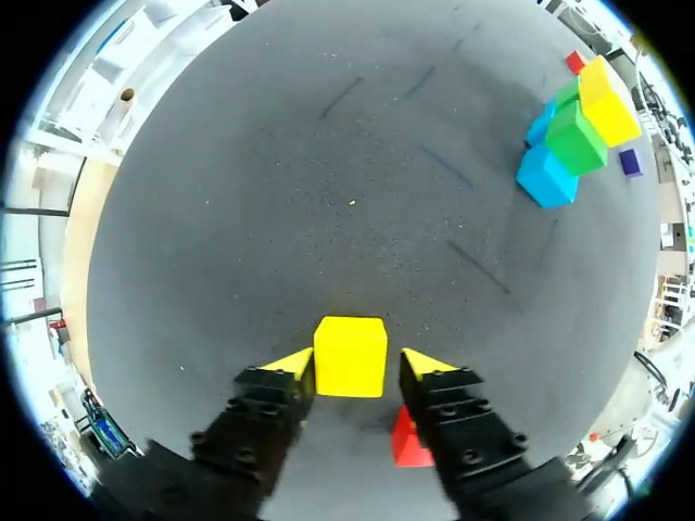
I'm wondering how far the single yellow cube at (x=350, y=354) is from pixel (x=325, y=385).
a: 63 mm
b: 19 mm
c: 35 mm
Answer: b: 19 mm
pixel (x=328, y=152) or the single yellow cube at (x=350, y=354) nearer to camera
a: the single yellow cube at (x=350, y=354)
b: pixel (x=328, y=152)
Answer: a: the single yellow cube at (x=350, y=354)
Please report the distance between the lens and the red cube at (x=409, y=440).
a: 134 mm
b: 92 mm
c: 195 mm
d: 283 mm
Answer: b: 92 mm
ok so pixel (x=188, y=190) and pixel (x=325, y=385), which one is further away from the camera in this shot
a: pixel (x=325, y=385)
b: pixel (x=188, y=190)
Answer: b: pixel (x=188, y=190)
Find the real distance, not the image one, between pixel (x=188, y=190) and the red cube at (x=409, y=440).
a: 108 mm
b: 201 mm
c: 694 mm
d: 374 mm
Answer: b: 201 mm
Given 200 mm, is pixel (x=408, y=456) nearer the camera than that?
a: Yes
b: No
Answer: a: Yes
